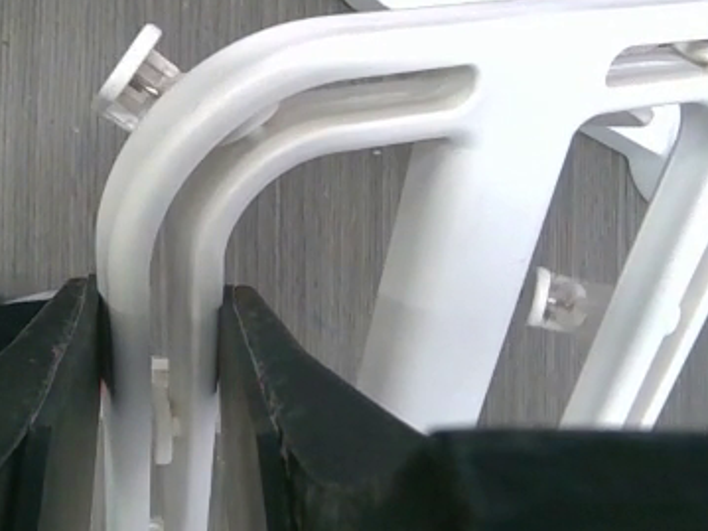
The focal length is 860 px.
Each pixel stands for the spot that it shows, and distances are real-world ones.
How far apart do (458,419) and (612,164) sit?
10.19 inches

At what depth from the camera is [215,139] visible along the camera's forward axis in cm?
11.2

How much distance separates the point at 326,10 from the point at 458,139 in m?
0.224

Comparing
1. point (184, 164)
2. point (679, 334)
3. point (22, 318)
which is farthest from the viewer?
point (22, 318)

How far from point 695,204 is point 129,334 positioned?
0.111 m

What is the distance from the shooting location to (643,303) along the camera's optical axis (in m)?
0.189

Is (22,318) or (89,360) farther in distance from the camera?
(22,318)

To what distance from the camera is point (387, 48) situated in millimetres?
118

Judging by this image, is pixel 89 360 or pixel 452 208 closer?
pixel 89 360

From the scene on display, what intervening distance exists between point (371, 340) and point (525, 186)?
0.130 ft

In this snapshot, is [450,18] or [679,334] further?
[679,334]

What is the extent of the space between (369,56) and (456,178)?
3.1cm

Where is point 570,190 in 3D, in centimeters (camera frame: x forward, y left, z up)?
(39.2, -9.1, 3.3)

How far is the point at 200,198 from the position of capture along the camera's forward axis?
12.0 centimetres

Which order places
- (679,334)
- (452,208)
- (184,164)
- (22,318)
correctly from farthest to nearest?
1. (22,318)
2. (679,334)
3. (452,208)
4. (184,164)

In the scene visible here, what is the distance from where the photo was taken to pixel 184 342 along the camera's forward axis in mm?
134

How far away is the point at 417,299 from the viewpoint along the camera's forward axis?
153 mm

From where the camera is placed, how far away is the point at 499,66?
13.1cm

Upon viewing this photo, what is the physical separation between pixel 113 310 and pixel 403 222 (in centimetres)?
5.3

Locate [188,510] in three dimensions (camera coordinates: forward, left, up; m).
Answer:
(0.155, 0.030, -0.044)

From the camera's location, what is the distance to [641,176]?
15.70 inches

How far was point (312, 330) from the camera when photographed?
1.140 feet

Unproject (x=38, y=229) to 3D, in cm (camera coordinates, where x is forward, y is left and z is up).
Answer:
(30.1, 11.6, 1.3)
